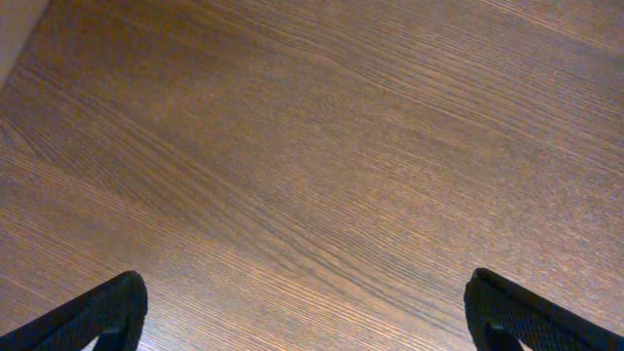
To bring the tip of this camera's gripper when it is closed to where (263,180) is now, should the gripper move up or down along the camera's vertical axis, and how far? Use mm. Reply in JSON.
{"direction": "up", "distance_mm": 30}

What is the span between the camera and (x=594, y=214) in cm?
25.0

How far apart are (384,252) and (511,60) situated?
7.82 inches

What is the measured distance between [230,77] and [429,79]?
174 mm

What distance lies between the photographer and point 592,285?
0.242 m

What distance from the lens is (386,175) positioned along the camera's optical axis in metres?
0.262

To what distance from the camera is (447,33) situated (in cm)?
27.8

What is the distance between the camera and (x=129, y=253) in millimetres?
261

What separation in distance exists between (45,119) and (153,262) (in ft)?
0.546

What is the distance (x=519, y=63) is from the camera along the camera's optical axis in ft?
0.890

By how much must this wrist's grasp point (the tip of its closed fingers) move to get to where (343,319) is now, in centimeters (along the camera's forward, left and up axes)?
(15.1, -2.5, -7.8)

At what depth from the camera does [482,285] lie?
0.290 ft

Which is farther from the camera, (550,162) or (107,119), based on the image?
(107,119)

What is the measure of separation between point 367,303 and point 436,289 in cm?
5.5

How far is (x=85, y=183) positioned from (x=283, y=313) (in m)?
0.203

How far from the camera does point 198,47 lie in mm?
287

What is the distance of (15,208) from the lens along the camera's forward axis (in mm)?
271

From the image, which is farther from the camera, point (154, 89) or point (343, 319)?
point (154, 89)

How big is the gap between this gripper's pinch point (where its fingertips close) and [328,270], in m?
0.163

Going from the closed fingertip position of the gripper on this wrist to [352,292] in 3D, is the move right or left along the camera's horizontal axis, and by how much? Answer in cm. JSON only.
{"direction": "right", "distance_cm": 3.2}

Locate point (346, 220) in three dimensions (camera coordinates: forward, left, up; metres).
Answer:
(0.258, -0.027, -0.036)

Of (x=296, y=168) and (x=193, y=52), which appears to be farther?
(x=193, y=52)

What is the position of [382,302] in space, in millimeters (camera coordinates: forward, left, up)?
(247, -55, -99)

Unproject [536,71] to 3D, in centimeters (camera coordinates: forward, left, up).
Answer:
(27.0, -19.3, 9.0)

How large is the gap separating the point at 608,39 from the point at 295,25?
272 millimetres
